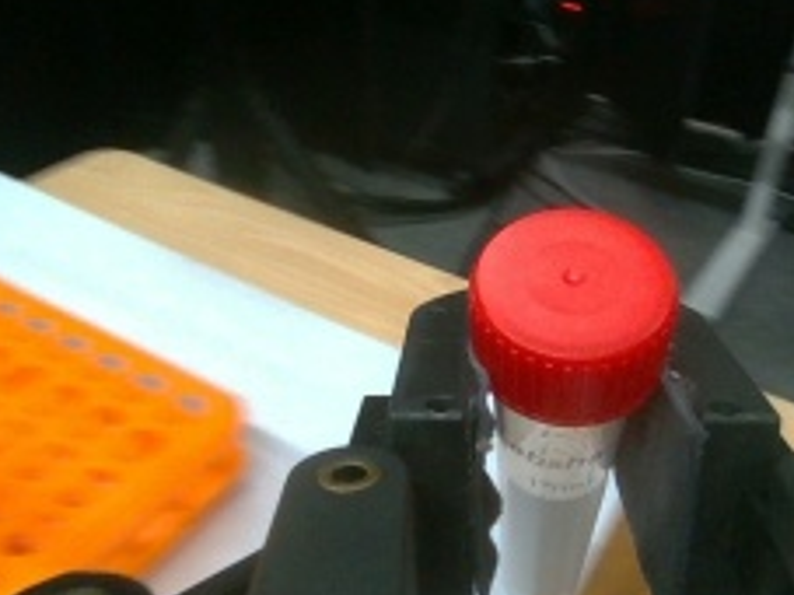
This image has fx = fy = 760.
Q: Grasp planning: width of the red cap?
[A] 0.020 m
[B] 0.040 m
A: [A]
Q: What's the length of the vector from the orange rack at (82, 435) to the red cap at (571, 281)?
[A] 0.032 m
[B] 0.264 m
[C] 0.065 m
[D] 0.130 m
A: [B]
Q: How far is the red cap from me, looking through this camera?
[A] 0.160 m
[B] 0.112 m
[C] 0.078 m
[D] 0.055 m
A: [C]
